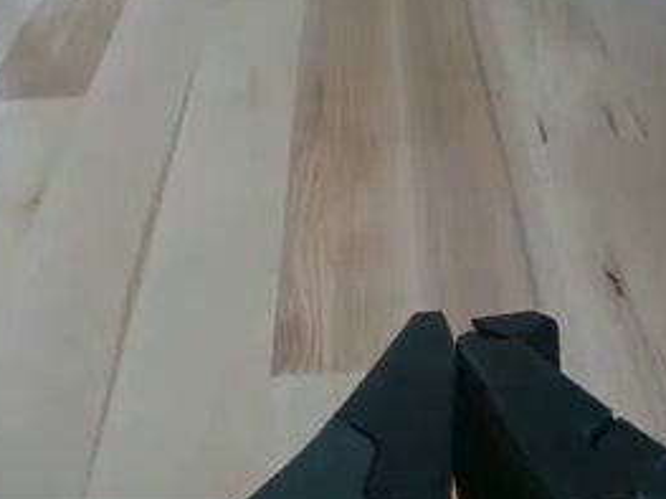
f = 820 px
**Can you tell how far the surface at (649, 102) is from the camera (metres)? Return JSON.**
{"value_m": 0.312}

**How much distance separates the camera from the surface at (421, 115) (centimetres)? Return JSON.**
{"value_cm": 31.8}

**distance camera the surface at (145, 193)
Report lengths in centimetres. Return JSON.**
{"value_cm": 29.6}

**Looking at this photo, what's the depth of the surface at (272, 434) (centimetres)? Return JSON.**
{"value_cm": 22.0}

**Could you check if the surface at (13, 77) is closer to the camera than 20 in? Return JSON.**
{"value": true}

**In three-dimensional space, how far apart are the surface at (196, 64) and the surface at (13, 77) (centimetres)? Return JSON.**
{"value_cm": 8.0}

